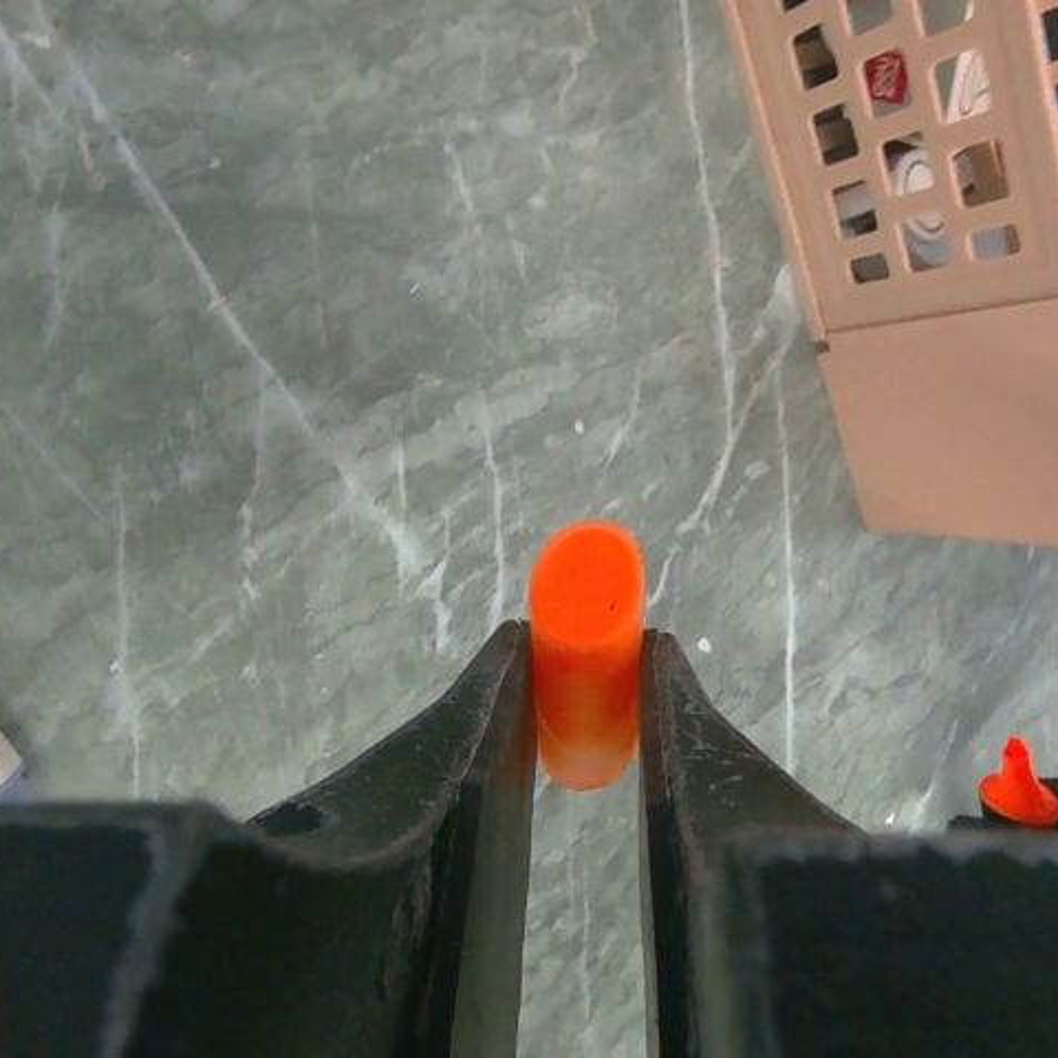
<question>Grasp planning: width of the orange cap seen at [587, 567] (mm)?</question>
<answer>14</answer>
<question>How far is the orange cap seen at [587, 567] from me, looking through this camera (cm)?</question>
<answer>12.7</answer>
